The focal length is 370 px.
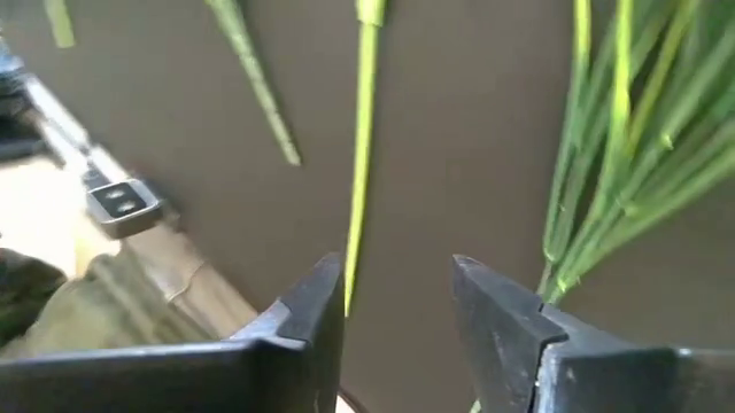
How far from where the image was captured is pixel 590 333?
0.064m

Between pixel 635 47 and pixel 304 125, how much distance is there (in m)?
0.192

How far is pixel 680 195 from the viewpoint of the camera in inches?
5.76

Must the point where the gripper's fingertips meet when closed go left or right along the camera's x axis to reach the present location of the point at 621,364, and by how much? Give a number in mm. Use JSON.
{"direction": "right", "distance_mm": 19}

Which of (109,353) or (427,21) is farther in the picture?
(427,21)

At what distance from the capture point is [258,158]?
0.990ft

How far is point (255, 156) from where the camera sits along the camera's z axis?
0.304 meters

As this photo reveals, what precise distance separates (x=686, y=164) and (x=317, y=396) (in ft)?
0.524

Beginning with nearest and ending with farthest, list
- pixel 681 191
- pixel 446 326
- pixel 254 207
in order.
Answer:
pixel 681 191 → pixel 446 326 → pixel 254 207

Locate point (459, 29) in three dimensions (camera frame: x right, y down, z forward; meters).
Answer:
(0.042, -0.088, 0.185)

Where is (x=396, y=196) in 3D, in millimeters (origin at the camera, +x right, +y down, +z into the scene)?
(14, -6, 238)

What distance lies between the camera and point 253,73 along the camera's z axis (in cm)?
26.9

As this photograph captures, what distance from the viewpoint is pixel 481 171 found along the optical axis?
0.663ft

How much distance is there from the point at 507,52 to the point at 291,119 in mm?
154

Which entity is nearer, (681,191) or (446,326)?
(681,191)

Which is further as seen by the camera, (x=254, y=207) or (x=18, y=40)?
(x=18, y=40)

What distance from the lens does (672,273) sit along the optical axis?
16.7cm

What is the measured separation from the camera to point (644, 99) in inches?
5.71

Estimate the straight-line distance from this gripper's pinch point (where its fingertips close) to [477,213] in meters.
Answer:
0.114

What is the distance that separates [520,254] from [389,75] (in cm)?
12.5

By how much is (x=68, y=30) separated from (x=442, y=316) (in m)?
0.491

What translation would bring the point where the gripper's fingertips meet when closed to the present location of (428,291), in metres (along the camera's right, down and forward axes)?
(0.025, 0.038, 0.139)

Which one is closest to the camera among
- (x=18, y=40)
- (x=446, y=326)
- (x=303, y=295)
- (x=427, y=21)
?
(x=303, y=295)

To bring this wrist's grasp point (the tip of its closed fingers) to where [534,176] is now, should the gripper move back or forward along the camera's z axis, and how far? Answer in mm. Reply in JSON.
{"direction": "forward", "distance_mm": 78}

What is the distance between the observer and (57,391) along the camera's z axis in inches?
1.40

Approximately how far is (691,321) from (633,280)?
0.094ft

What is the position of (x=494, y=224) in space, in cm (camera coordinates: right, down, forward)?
(6.6, 1.0, 20.8)
